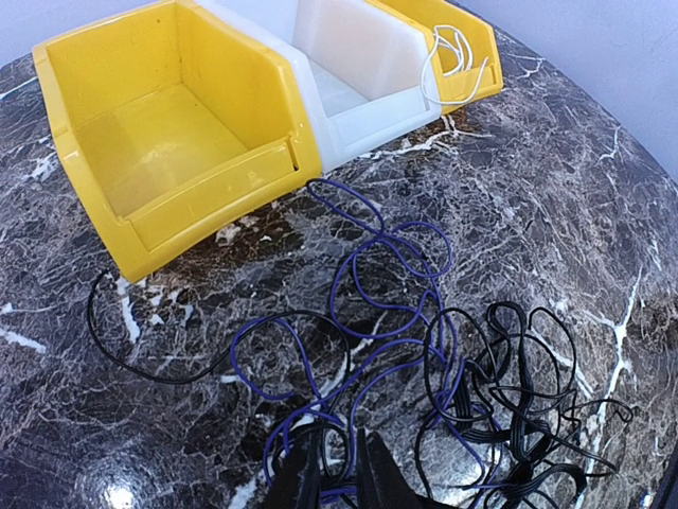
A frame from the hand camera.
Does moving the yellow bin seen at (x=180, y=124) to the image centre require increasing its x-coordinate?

yes

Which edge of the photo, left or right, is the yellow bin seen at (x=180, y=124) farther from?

right

